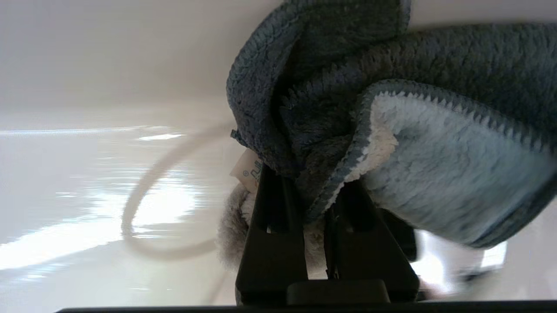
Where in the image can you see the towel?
(435, 173)

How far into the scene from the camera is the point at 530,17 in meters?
0.102
